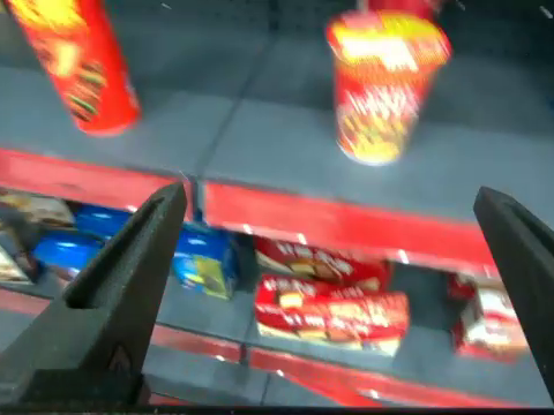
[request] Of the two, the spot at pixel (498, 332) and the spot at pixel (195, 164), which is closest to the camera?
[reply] The spot at pixel (195, 164) is closest.
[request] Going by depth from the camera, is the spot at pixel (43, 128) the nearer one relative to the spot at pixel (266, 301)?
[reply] yes
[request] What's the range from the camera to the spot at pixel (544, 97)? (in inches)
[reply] I'd estimate 15.8 in.
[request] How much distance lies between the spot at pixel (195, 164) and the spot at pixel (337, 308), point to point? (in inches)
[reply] Around 12.9 in.
